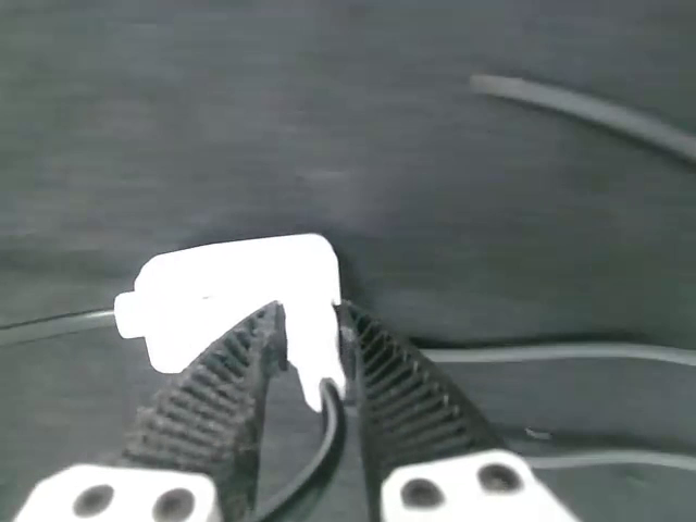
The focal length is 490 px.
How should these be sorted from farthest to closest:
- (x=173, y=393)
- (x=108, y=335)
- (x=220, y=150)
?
1. (x=108, y=335)
2. (x=220, y=150)
3. (x=173, y=393)

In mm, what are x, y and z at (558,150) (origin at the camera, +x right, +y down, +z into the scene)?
(51, -24, 117)

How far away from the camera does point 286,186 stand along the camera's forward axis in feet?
0.406

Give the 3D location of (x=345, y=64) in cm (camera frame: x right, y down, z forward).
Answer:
(0.1, -4.2, 11.1)

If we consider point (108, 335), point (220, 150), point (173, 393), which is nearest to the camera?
point (173, 393)

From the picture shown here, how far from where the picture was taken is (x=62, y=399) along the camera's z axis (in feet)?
0.510

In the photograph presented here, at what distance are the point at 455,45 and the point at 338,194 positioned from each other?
0.140ft

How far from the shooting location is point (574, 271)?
0.427 feet

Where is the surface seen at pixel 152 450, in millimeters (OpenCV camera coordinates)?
(-32, 33, 83)

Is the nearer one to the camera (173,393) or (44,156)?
(173,393)

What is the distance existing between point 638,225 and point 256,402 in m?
0.102

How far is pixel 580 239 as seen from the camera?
0.414 feet

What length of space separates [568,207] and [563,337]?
39 mm

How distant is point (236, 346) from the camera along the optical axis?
0.111m

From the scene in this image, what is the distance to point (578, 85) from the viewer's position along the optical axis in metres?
0.111

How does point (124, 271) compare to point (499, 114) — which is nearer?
point (499, 114)

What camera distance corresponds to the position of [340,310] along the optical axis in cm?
12.7

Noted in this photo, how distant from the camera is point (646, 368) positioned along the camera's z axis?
0.465 feet

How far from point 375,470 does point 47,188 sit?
0.106m

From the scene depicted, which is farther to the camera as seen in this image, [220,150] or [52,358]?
[52,358]

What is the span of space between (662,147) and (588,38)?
32 mm

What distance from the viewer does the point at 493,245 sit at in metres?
0.128
